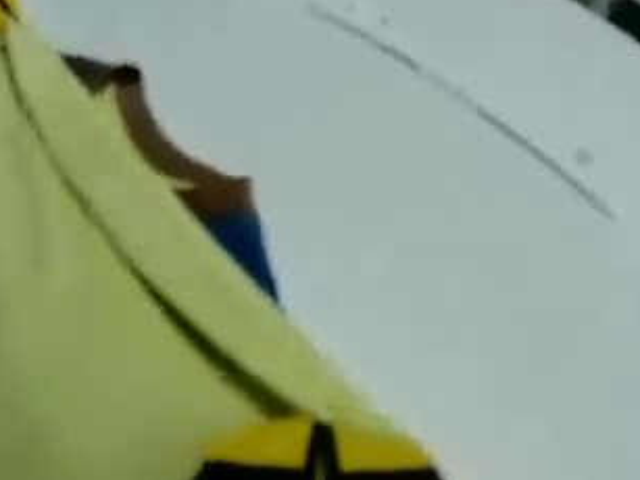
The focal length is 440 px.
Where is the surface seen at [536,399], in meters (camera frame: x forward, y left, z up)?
(0.155, -0.088, -0.066)

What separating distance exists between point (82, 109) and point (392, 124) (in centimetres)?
17.2

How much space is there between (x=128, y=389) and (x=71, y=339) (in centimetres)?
2.5

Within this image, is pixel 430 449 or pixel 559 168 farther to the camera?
pixel 559 168

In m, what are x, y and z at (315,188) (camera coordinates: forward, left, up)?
(0.207, 0.002, 0.024)

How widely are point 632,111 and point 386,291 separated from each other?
1.220 ft

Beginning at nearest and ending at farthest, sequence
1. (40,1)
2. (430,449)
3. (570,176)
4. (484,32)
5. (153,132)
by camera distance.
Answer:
(430,449)
(153,132)
(570,176)
(40,1)
(484,32)

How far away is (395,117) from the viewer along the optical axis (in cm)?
25.7

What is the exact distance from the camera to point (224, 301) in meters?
0.137

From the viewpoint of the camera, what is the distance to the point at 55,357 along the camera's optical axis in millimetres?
114

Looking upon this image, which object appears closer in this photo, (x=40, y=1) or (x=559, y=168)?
(x=559, y=168)

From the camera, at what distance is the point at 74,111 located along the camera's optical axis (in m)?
0.177

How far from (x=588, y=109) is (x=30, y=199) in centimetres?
41.2

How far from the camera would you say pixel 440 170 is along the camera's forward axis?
9.15 inches

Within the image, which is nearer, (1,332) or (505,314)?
(1,332)

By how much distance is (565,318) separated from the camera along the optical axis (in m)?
0.183

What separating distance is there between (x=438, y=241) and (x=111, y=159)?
149 millimetres

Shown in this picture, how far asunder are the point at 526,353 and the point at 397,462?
0.347 ft

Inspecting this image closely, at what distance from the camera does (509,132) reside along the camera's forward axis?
271mm

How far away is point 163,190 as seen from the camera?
0.516ft

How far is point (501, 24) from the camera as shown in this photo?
41.6 centimetres

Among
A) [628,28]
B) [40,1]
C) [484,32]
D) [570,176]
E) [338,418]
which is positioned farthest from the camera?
[628,28]

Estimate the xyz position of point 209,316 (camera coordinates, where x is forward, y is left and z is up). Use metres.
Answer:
(0.133, 0.034, -0.024)
